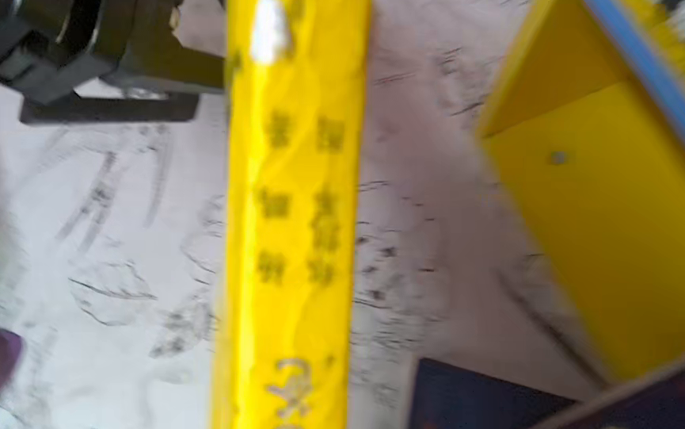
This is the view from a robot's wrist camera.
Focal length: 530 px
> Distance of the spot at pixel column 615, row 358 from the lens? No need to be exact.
roughly 333 mm
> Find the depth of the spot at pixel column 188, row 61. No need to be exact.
roughly 159 mm
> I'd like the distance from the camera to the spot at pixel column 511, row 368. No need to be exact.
roughly 331 mm
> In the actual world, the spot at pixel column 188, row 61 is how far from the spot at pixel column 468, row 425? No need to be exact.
roughly 232 mm
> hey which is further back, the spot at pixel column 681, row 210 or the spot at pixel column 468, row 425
the spot at pixel column 681, row 210
